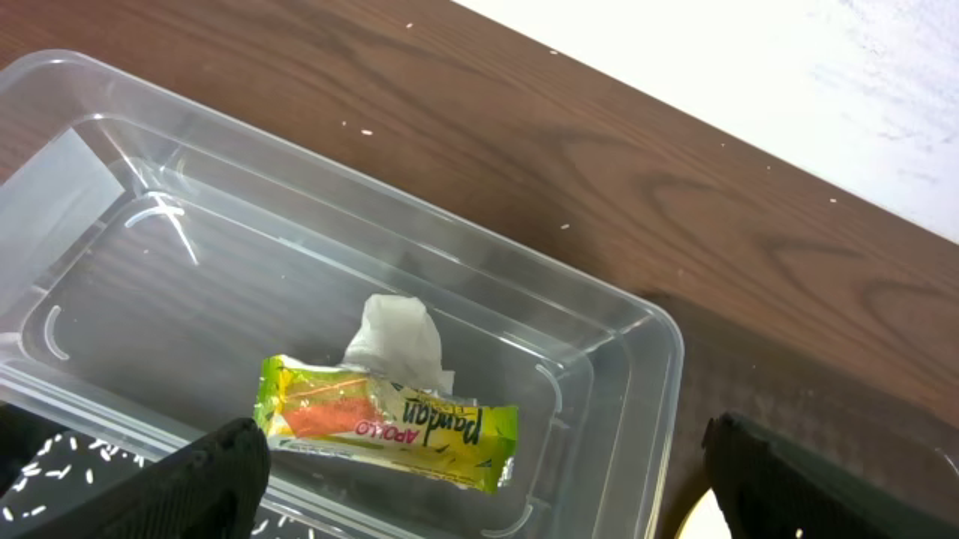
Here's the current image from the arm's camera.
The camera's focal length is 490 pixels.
What distance along the pointing axis separates the jaws from the wrapper at 331,410 in cm?
12.0 centimeters forward.
Which side would I find the wrapper at 331,410 on relative to my fingers, left or right?
Left, that's it.
